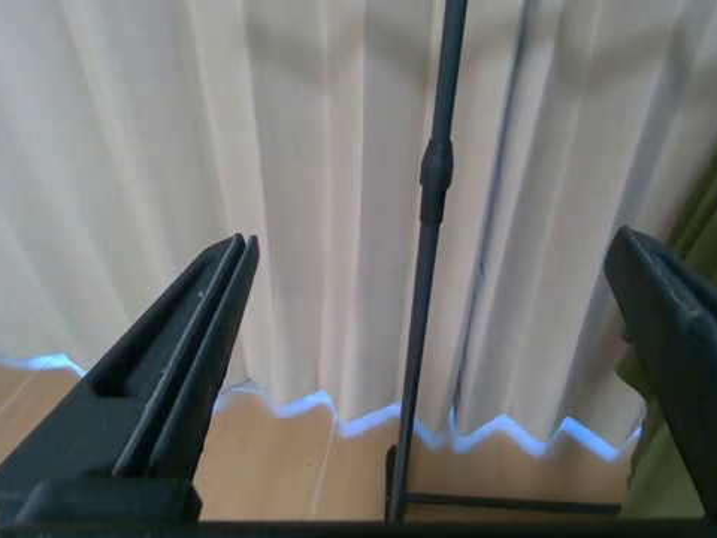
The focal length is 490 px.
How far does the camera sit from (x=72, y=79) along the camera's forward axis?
801 mm

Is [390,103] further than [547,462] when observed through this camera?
No

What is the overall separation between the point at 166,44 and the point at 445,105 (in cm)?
53.4

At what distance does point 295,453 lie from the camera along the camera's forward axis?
1105 mm

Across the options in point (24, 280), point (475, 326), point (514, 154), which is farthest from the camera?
point (24, 280)

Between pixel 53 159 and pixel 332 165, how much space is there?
20.72 inches

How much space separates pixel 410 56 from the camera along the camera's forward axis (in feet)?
2.20

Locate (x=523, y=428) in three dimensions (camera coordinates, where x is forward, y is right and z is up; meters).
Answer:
(1.063, 0.373, -0.360)

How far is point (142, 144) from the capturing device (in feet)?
2.78

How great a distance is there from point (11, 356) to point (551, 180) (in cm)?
145.8

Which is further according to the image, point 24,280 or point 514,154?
point 24,280

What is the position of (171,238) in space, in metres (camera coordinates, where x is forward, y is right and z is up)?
(0.972, -0.364, 0.059)

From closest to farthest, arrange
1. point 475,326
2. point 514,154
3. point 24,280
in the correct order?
point 514,154, point 475,326, point 24,280

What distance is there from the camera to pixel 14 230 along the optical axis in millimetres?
1056

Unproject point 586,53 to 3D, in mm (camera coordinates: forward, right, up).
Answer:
(609, 297, 282)

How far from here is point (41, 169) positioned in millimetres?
933

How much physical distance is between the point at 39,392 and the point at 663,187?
1.49m

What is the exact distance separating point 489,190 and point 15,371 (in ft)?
4.41

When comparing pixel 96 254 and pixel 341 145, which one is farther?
pixel 96 254

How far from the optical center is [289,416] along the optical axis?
1.18 metres

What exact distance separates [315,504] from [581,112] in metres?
0.89

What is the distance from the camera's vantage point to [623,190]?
691 mm

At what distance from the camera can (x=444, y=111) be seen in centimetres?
38.9
